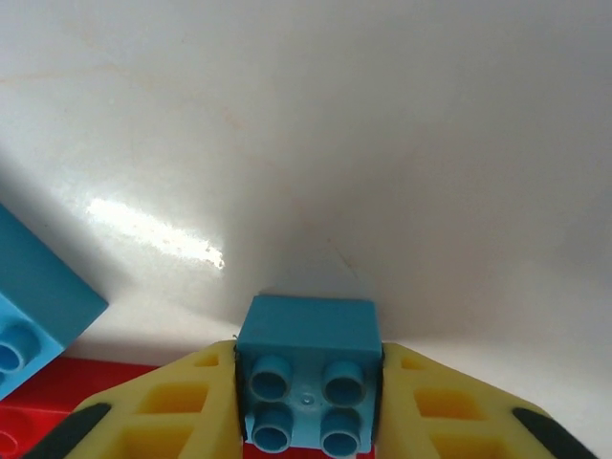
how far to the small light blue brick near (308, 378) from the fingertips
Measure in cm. roughly 1.1 cm
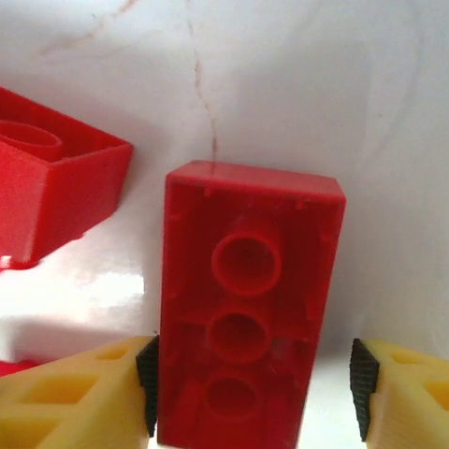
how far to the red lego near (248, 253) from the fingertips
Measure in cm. roughly 3.1 cm
